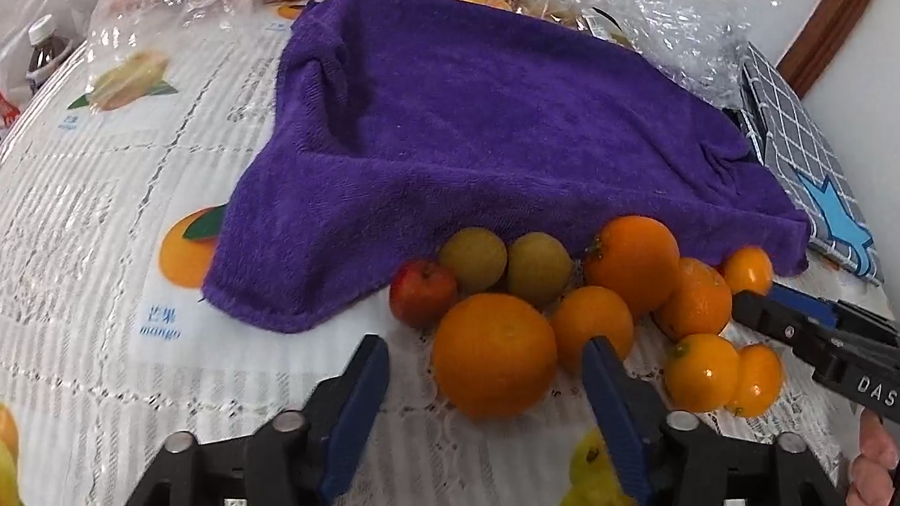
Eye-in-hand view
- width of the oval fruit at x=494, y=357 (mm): 37
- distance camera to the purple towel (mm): 206
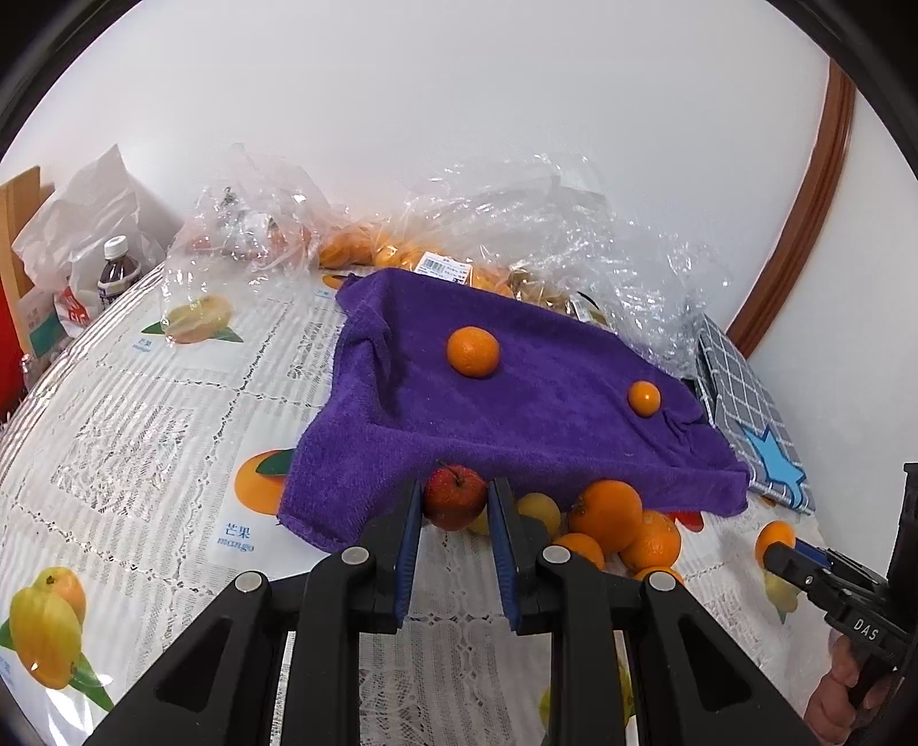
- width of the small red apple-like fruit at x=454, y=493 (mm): 20
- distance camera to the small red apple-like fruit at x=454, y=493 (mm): 111
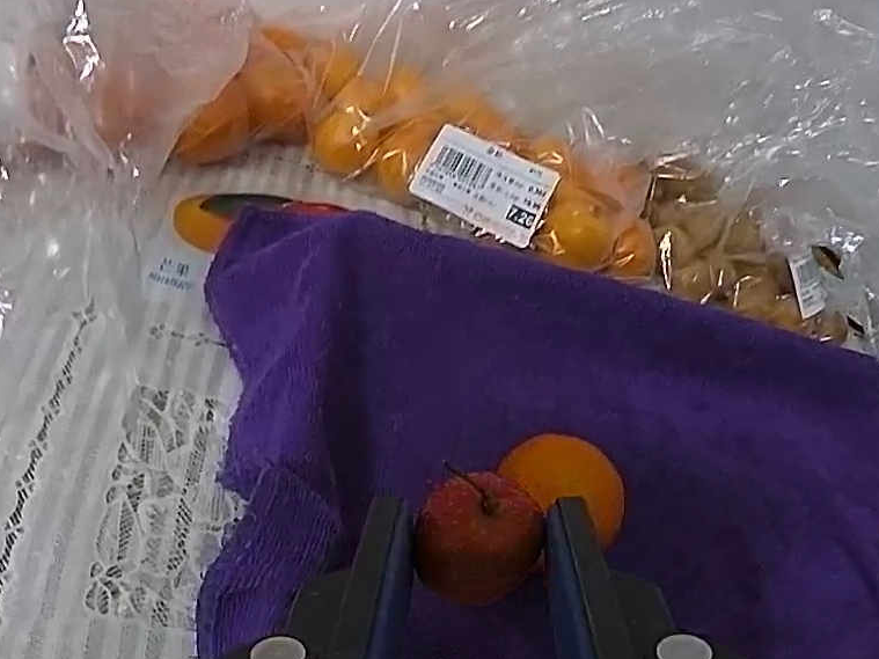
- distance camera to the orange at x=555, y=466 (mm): 199
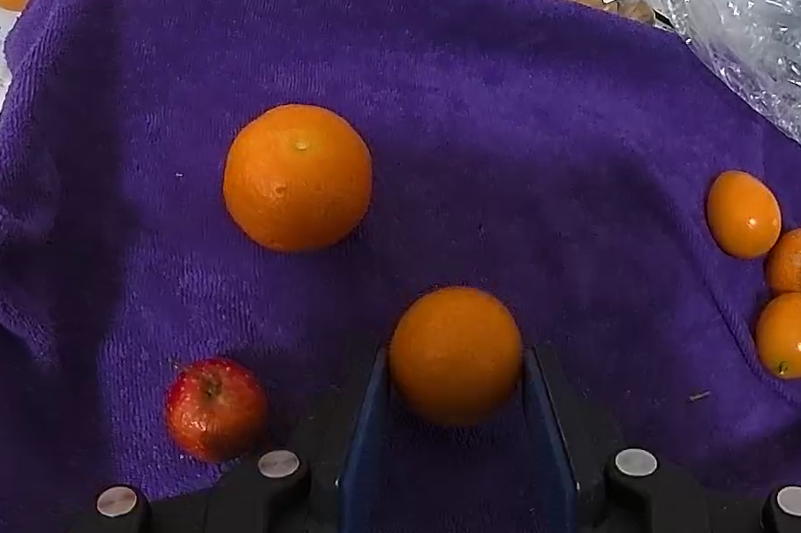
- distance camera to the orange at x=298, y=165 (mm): 129
